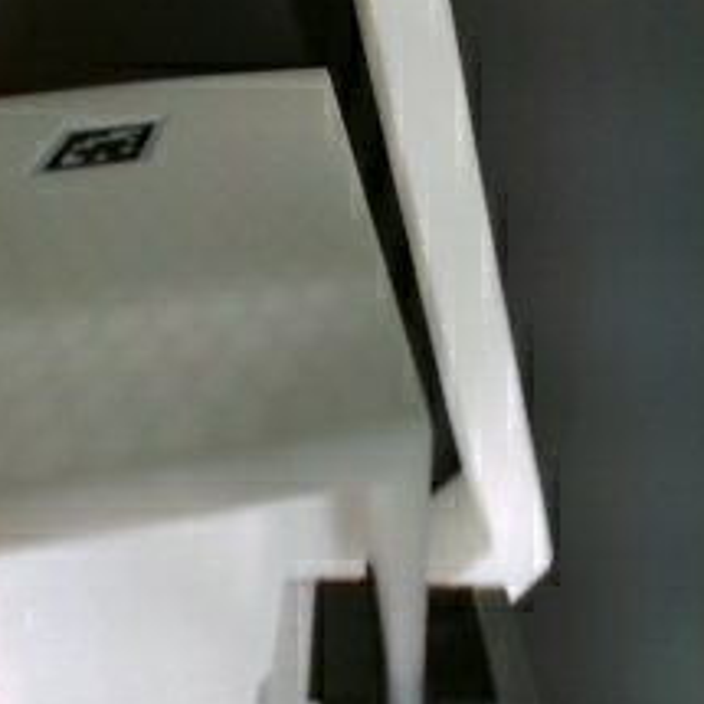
**Question:** Report the depth value at the spot at pixel (499, 60). Give it in cm.
**Answer:** 17.8 cm

**Question:** Report the depth value at the spot at pixel (636, 489). Give it in cm.
**Answer:** 23.7 cm

**Question:** Report the depth value at the spot at pixel (591, 672). Give it in cm.
**Answer:** 26.1 cm

